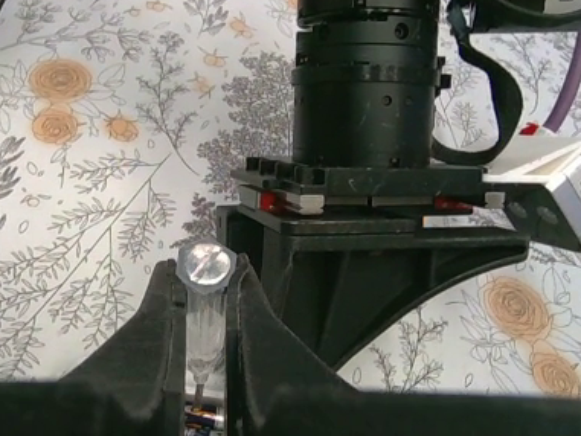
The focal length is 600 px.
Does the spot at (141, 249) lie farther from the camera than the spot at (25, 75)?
no
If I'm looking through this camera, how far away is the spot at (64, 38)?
0.384 m
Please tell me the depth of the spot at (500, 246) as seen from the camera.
0.233 m
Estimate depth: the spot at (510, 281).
0.361 m
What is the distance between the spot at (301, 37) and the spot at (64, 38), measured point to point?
0.220 m
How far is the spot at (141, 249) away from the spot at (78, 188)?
0.051 m
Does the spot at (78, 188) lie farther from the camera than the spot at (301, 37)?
yes
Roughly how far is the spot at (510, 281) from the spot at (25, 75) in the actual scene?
0.316 m
